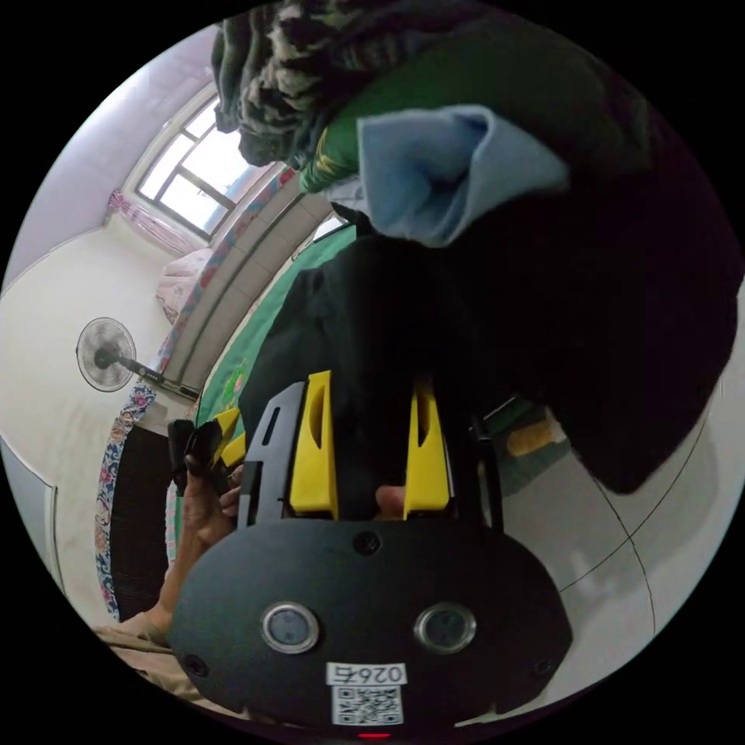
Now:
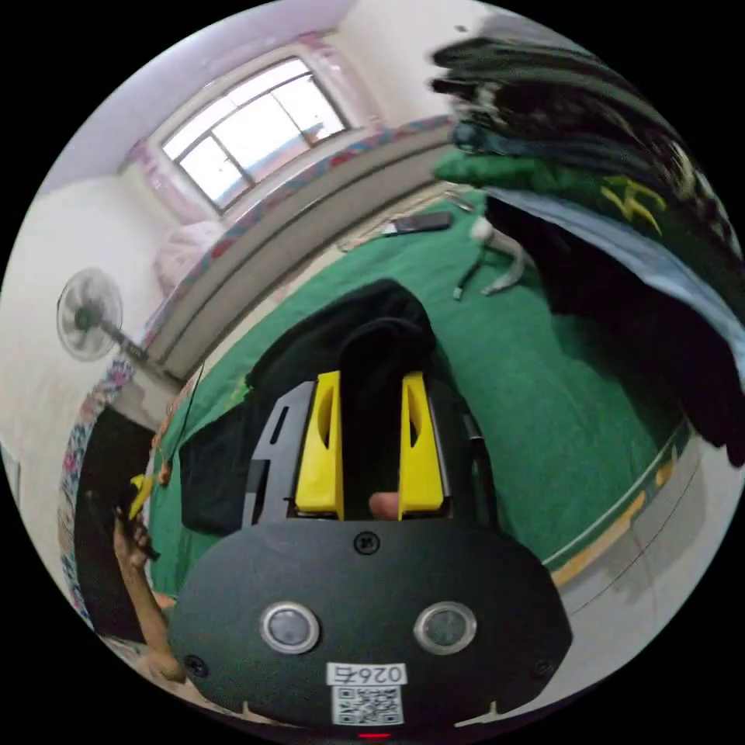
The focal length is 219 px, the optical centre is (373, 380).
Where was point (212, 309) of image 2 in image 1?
[212, 329]
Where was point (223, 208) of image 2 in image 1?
[210, 234]
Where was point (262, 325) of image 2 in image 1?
[237, 341]
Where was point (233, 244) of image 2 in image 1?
[217, 270]
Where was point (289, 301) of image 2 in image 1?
[253, 318]
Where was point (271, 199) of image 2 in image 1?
[238, 225]
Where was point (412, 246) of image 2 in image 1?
[326, 252]
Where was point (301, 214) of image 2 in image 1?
[268, 231]
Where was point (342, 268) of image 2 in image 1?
[283, 283]
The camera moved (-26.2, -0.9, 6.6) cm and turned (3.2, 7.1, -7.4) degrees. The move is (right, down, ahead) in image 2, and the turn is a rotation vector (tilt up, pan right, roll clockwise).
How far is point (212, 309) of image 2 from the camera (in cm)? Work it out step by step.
In image 1: (212, 329)
Lens distortion: too large to triangulate
Depth by eye ≈ 115.4 cm
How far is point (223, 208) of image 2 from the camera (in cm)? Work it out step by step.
In image 1: (210, 234)
Lens distortion: too large to triangulate
Depth by eye ≈ 191.2 cm
